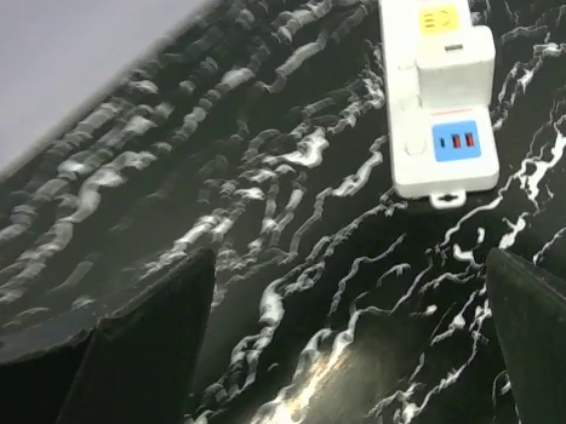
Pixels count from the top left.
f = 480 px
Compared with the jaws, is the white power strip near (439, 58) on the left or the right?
right
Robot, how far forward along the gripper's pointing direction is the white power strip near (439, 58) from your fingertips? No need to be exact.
20 centimetres
